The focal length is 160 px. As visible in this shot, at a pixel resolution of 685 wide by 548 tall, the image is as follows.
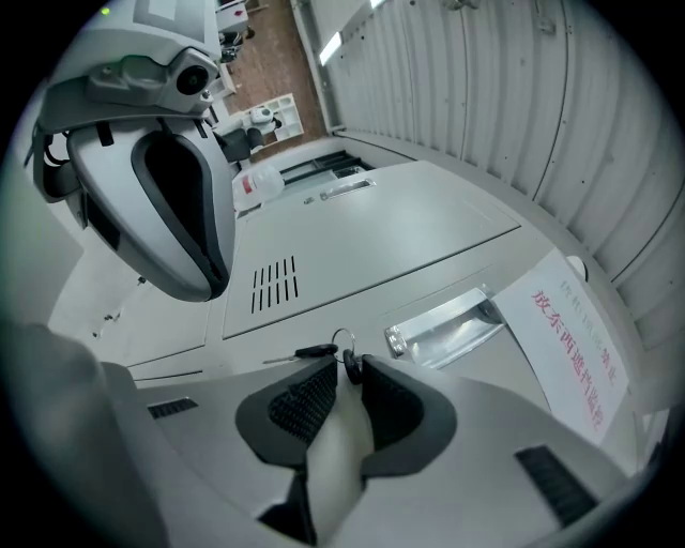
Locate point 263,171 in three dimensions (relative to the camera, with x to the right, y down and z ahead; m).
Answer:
(-0.682, -0.861, 1.132)

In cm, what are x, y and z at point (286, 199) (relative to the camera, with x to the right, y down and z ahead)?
(-13.1, -16.6, 32.6)

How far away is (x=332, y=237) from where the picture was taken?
8.41 inches

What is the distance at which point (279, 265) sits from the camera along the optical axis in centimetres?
20.0

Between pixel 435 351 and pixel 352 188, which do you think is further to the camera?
pixel 352 188

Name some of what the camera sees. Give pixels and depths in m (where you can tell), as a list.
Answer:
- key (350, 367)
- locker door (375, 230): 0.205 m

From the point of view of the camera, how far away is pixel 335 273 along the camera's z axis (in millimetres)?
175

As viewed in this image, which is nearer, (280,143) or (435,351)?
(435,351)

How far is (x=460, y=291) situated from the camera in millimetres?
133

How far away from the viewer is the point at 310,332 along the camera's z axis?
140 mm

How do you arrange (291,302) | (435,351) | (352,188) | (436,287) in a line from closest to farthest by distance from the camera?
1. (435,351)
2. (436,287)
3. (291,302)
4. (352,188)

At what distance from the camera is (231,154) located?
1236 mm

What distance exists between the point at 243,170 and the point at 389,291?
5.09 m

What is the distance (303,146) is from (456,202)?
4.55 metres

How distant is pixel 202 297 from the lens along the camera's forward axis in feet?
0.21

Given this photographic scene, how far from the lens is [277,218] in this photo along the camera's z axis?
280mm

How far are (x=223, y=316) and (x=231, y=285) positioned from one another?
4.8 cm

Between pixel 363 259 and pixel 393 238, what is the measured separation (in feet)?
0.16
